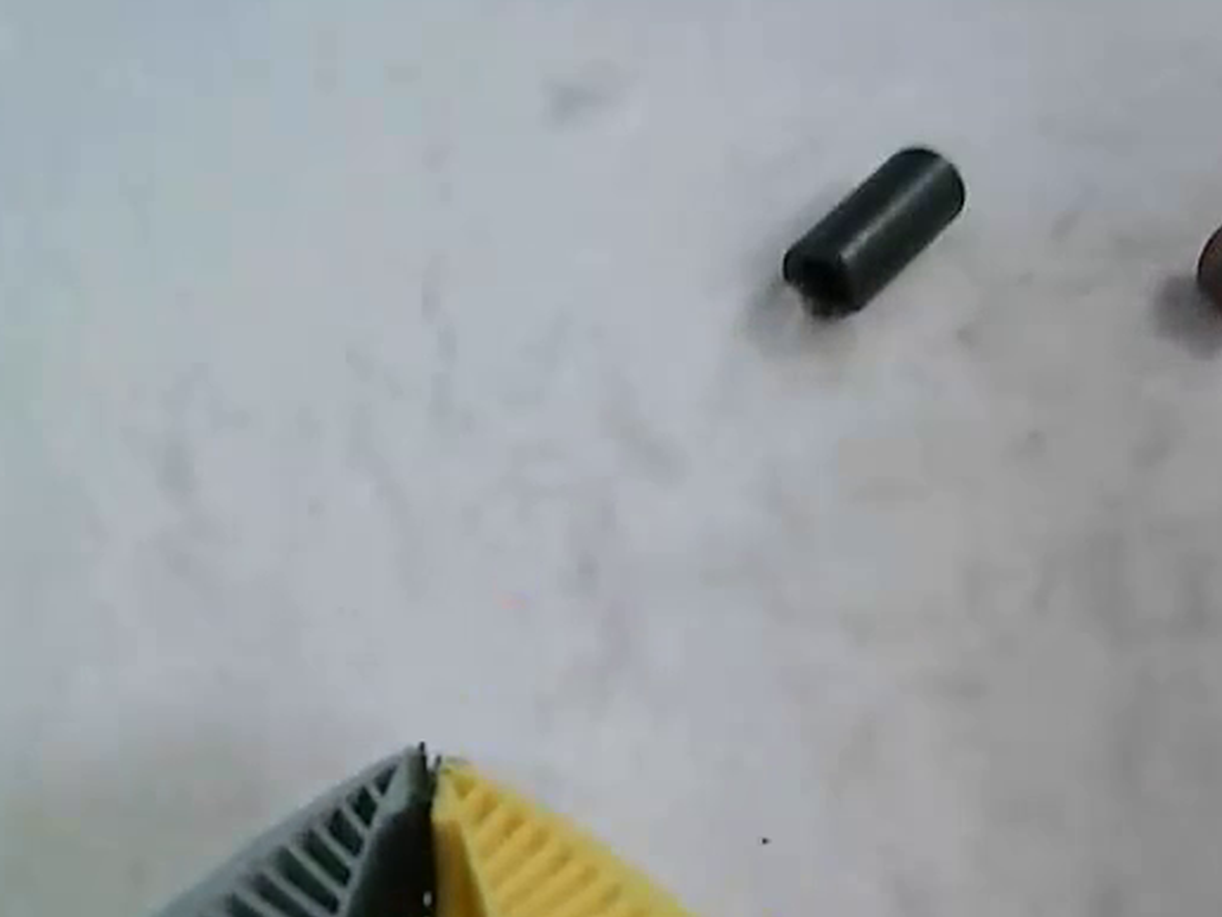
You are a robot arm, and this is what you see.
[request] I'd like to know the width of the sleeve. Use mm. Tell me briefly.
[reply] Somewhere near 17 mm.
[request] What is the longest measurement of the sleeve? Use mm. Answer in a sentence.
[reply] It's about 36 mm long.
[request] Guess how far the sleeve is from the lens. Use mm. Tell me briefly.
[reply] About 195 mm.
